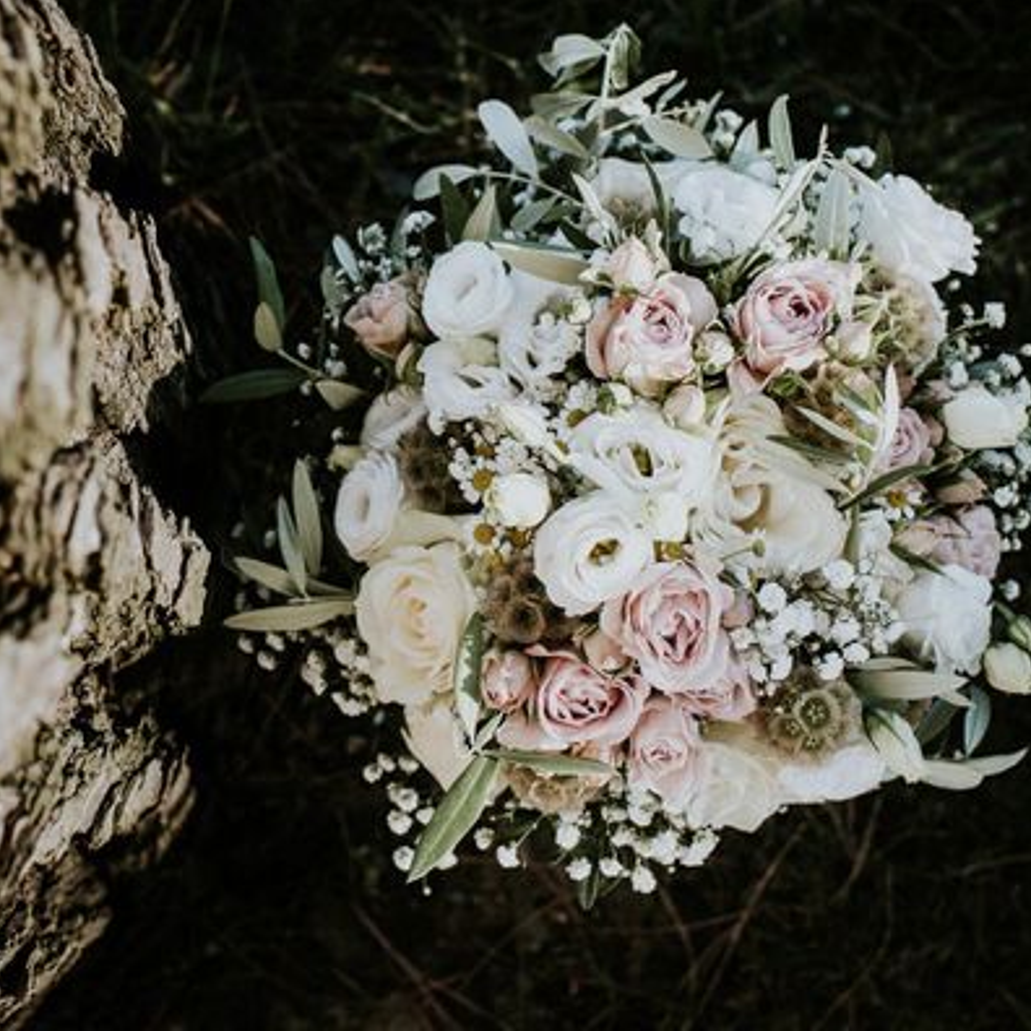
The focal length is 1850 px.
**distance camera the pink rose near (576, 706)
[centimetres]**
62.3 cm.

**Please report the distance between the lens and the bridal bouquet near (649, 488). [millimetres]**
607 mm.

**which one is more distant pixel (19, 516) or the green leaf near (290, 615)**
The green leaf near (290, 615).

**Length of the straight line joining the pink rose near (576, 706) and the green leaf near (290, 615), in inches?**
4.4 in.

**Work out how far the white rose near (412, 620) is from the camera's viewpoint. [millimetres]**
639 mm.

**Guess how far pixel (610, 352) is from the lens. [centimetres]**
62.1 cm.

